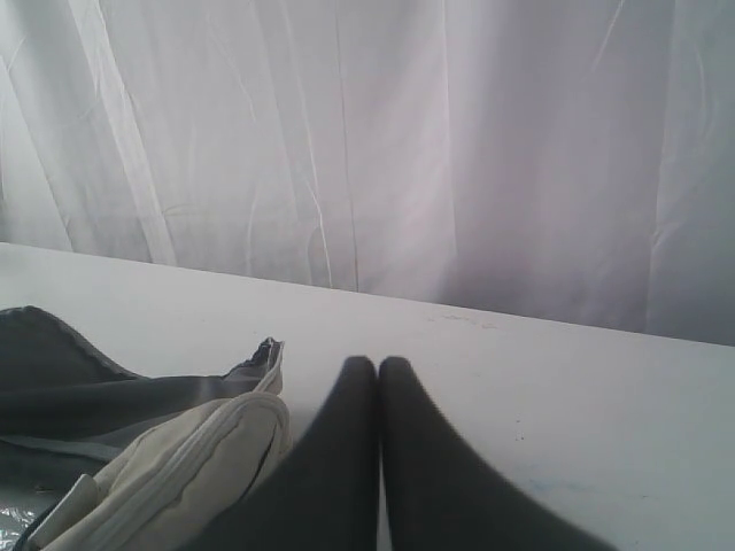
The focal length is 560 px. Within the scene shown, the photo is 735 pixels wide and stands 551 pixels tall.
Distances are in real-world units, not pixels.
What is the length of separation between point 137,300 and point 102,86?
0.375 metres

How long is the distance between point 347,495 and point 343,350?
0.630 m

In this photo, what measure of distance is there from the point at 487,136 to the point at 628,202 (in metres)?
0.186

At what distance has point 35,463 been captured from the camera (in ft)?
1.464

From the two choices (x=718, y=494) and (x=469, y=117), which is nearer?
(x=718, y=494)

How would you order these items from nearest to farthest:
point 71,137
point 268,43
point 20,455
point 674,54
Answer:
point 20,455 → point 674,54 → point 268,43 → point 71,137

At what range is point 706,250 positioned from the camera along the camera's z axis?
672 mm

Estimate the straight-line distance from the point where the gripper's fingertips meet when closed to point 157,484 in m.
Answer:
0.217

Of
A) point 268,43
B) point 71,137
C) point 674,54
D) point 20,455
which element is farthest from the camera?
point 71,137

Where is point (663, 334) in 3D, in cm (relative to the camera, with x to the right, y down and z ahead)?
(38.5, 10.6, 73.9)

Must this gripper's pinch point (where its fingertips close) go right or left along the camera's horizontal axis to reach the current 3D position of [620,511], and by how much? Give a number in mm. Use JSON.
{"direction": "right", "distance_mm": 205}

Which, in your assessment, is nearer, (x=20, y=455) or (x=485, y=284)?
(x=20, y=455)

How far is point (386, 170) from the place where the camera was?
2.624ft

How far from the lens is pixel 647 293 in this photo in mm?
723

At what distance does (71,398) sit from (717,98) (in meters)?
0.697

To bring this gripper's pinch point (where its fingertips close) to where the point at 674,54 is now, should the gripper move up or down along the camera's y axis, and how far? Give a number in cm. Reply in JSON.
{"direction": "up", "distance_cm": 24.3}

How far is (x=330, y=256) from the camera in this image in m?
0.911

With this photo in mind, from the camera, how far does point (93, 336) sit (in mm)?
771

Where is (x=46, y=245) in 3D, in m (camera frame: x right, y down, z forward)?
(-0.687, -0.016, 1.229)

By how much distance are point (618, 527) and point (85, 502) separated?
0.386 metres

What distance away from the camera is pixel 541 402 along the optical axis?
583 mm

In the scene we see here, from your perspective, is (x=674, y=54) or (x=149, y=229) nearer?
(x=674, y=54)

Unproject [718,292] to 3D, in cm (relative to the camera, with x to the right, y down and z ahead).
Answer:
(42.5, 4.8, 68.9)

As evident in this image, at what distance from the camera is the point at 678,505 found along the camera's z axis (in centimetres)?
46.3

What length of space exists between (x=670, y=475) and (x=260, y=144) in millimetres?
674

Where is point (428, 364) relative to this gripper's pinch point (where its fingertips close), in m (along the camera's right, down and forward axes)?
(0.071, 0.096, 0.535)

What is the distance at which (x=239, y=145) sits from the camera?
0.890 metres
